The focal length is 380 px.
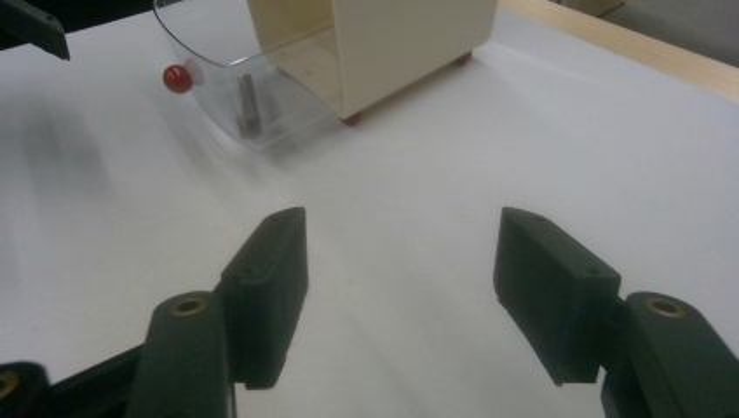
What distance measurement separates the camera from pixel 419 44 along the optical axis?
269mm

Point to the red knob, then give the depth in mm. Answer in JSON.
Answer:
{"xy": [176, 79], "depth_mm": 234}

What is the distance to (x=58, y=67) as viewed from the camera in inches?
14.33

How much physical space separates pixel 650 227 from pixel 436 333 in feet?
0.471

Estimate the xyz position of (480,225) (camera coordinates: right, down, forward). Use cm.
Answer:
(6.6, 1.0, 22.5)

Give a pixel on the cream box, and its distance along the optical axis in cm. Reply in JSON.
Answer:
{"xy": [393, 42], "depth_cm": 25.2}

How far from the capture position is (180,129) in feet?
0.969

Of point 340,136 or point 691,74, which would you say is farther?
point 691,74

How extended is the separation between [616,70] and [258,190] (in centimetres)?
30.8

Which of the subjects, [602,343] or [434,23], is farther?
[434,23]

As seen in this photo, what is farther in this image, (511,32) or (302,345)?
(511,32)

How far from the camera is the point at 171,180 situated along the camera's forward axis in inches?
10.27

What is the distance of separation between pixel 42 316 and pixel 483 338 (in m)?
0.230

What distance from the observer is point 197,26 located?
0.930 ft

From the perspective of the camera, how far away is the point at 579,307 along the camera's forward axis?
6.8 cm

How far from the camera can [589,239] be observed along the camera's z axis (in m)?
0.215

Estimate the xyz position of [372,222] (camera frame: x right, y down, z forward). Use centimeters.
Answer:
(0.2, 0.8, 23.0)

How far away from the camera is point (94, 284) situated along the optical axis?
0.211m

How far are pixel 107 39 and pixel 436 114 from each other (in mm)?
363
